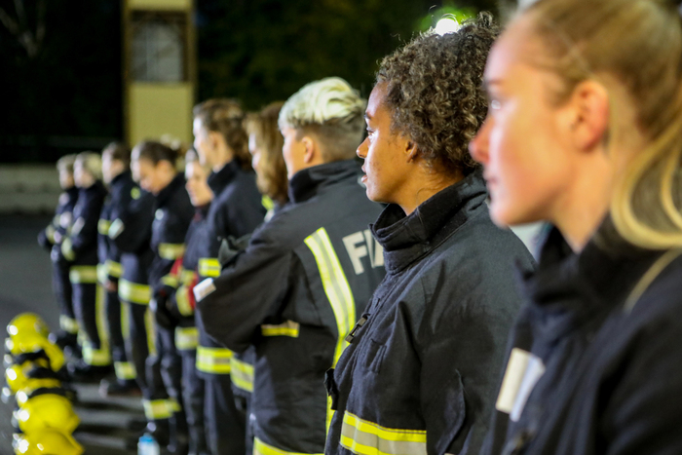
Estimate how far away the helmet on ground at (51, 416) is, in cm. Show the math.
Endpoints: (15, 417), (79, 418)
Physical size ~ 29.6 cm
Size in the image = sqrt((79 - 15)**2 + (418 - 417)**2) = 64 px
Focal length ~ 760 px
Distance from the camera = focal length * physical size / size in the image = 760 * 29.6 / 64 = 351.5 cm
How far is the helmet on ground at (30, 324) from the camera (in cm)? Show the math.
Endpoints: (6, 328), (49, 329)
Physical size ~ 27.5 cm
Size in the image = sqrt((49 - 6)**2 + (329 - 328)**2) = 43 px
Distance from the camera = focal length * physical size / size in the image = 760 * 27.5 / 43 = 486.0 cm
